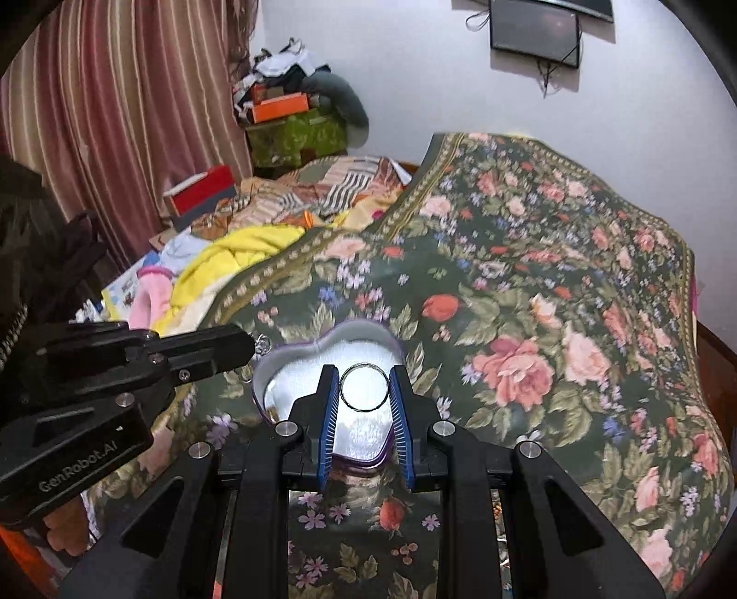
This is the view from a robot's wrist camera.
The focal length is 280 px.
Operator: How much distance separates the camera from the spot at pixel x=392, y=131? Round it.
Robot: 53 inches
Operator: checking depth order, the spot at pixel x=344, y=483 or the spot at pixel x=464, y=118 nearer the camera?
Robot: the spot at pixel x=344, y=483
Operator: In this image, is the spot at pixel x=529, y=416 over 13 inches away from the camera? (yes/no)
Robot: no
